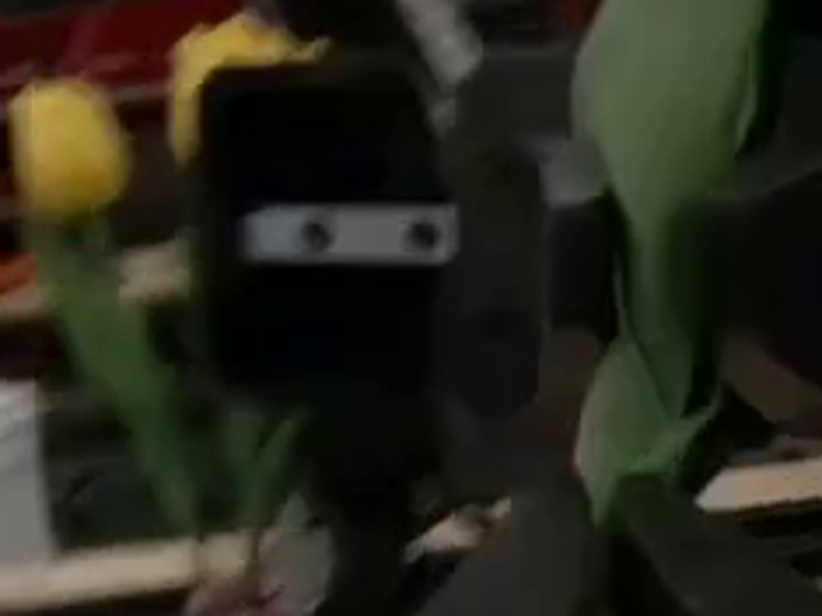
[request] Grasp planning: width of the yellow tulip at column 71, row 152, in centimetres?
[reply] 3.9
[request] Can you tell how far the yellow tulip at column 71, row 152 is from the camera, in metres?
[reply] 0.396
